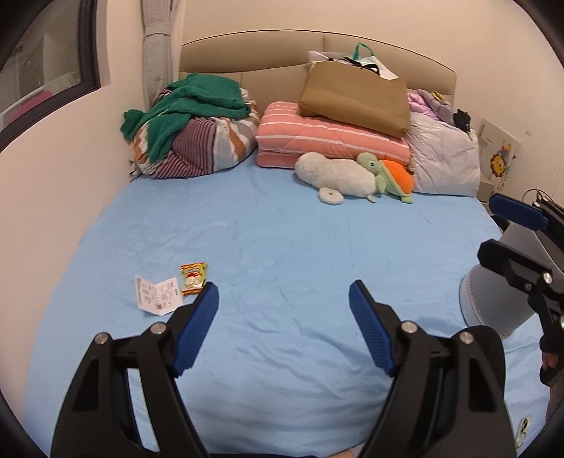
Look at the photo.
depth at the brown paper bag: 66.3 cm
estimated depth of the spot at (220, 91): 78.1 cm
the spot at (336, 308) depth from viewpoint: 42.5 cm
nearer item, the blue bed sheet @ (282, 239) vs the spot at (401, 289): The spot at (401, 289)
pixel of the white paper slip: (156, 293)
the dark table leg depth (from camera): Can't see any dark table leg
